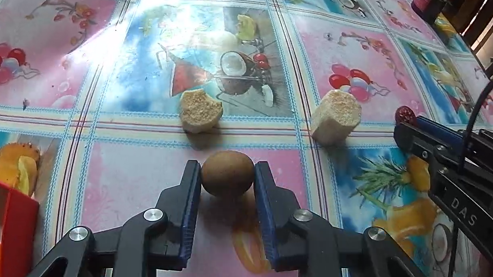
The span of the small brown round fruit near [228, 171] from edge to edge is 1.0 inches.
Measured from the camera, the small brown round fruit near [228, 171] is 4.4 inches away.
